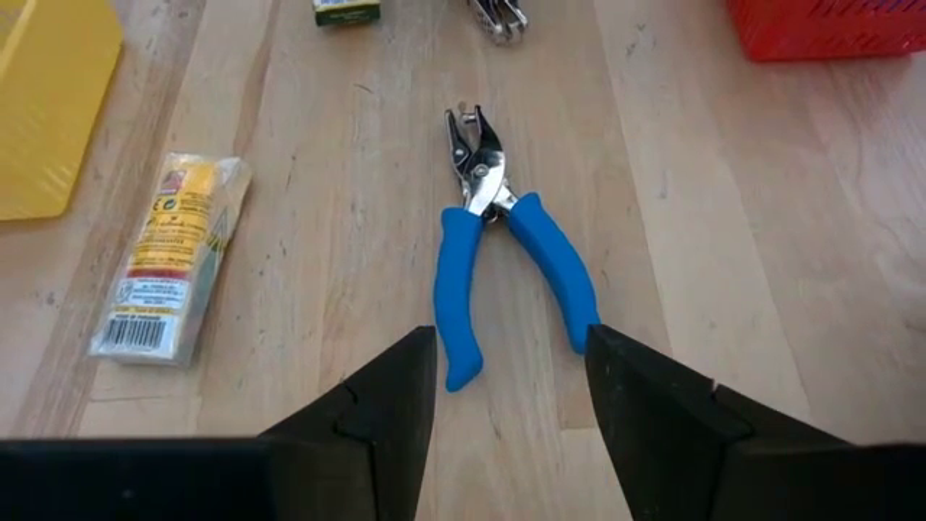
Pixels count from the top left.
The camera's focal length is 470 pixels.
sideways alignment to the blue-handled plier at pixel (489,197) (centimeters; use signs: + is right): -0.1
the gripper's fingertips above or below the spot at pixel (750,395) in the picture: above
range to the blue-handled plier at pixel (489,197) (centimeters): 20.4
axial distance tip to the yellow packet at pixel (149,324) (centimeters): 6.5
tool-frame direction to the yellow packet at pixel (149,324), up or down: down
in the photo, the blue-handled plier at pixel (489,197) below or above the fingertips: above
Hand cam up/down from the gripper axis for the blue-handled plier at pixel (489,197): up
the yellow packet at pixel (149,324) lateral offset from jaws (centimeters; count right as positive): -13.4
